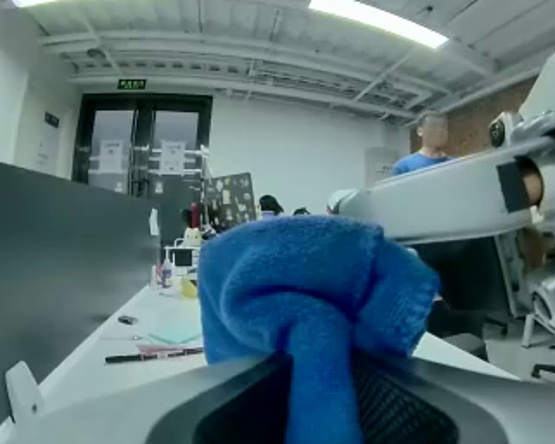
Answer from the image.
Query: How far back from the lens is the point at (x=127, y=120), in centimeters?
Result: Around 331.4 centimeters.
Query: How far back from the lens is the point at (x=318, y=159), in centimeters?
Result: Around 375.8 centimeters.
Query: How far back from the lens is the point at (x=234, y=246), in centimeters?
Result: Around 10.3 centimeters.
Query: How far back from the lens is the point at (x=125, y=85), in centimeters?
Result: Around 261.4 centimeters.
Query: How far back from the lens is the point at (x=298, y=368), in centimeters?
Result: Around 8.3 centimeters.
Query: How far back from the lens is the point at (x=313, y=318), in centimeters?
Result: Around 8.7 centimeters.
